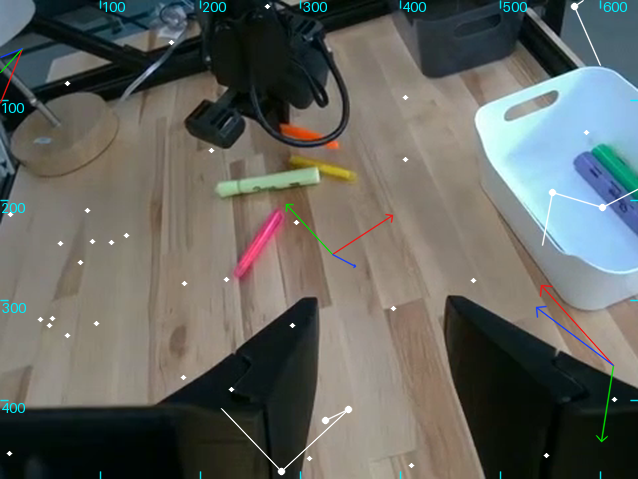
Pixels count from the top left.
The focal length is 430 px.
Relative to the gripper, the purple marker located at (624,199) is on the right.
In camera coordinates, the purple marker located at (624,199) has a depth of 15.0in.
